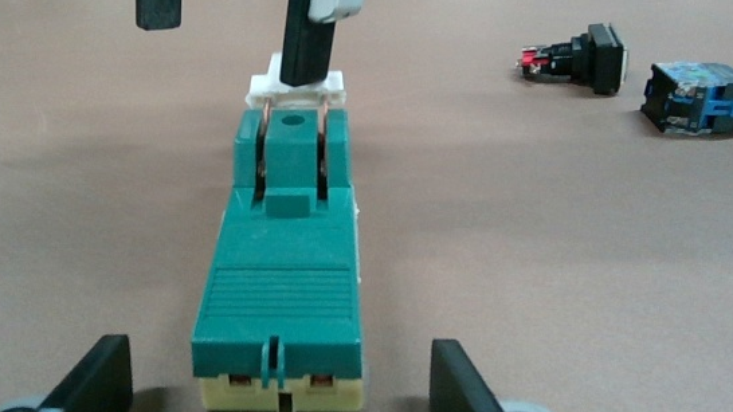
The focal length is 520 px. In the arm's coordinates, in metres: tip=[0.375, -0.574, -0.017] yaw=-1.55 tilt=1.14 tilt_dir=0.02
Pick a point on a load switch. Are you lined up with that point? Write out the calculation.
Load switch: at (277, 274)
Spot straight below the gripper: (281, 368)
Error right in the image: about 0.001 m
Error up in the image: about 0.000 m
Image right, in the arm's axes = (cos(yaw), sin(yaw)) = (cos(-1.55), sin(-1.55)) = (0.021, -1.000)
Image up, in the arm's axes = (-sin(yaw), cos(yaw)) = (1.000, 0.021)
Move = error right * image right + error up * image up = 0.001 * (0.021, -1.000) + 0.000 * (1.000, 0.021) = (0.000, -0.001) m
Goal = tip + move = (0.375, -0.574) + (0.000, -0.001) = (0.375, -0.575) m
Distance to move = sqrt(0.000^2 + (-0.001)^2) = 0.001 m
Lined up (within 0.02 m)? 0.001 < 0.02, so yes
